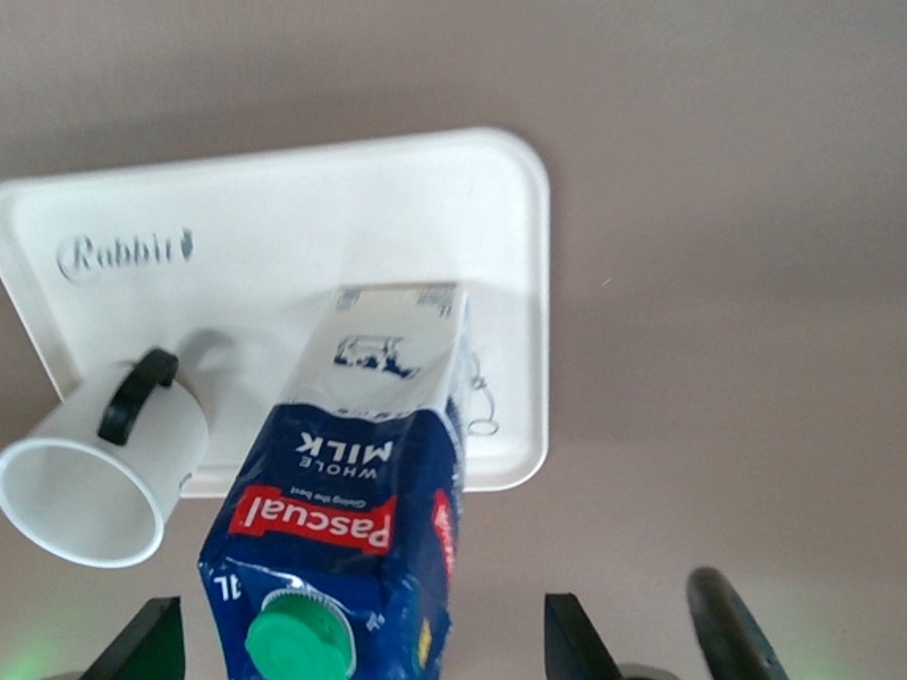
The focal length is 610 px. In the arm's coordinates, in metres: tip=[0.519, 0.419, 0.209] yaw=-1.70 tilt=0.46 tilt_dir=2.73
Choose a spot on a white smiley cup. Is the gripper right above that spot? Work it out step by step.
White smiley cup: at (89, 486)
Going straight down, the gripper lands at: (376, 545)
Offset right in the image ≈ -0.205 m
Offset up in the image ≈ -0.115 m (measured parallel to the ground, though from here the point appears above the landing spot)
Image right, in the arm's axes = (cos(yaw), sin(yaw)) = (cos(-1.70), sin(-1.70)) = (-0.129, -0.992)
Image up, in the arm's axes = (-sin(yaw), cos(yaw)) = (0.992, -0.129)
Move = offset right × image right + offset up × image up = -0.205 × (-0.129, -0.992) + (-0.115) × (0.992, -0.129) = (-0.088, 0.218) m
Goal = tip + move = (0.519, 0.419) + (-0.088, 0.218) = (0.431, 0.637) m
Length of the move = √((-0.088)² + 0.218²) = 0.235 m
Lined up (within 0.02 m)? 0.235 ≥ 0.02, so no
